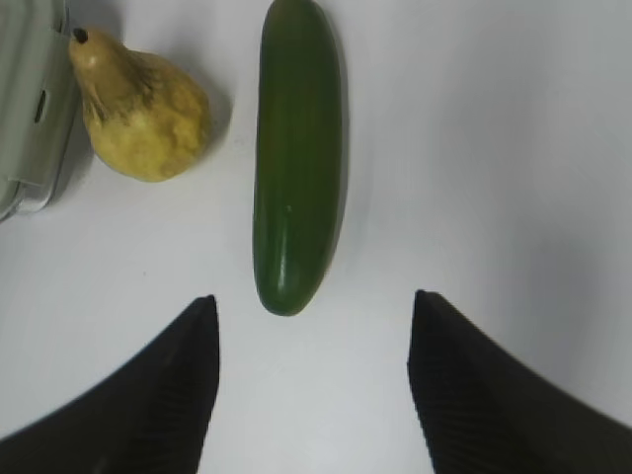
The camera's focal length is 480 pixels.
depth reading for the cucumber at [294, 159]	25.0 centimetres.
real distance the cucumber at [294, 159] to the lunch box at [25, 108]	14.6 centimetres.
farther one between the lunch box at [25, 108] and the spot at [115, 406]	The lunch box at [25, 108].
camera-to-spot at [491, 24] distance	27.7 centimetres.
